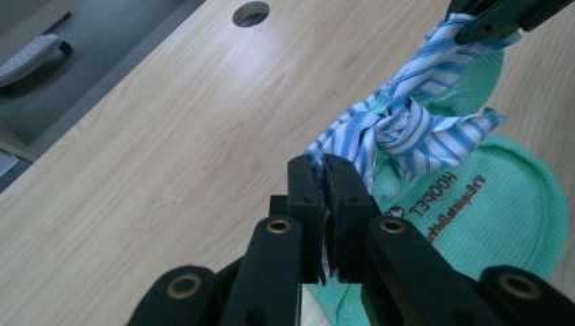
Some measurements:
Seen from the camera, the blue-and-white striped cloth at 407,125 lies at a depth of 100 mm.
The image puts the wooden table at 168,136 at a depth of 305 mm.
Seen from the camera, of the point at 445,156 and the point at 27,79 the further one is the point at 27,79.
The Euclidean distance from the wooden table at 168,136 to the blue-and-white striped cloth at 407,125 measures 263 mm.
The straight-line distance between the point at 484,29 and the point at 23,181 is 426 mm.
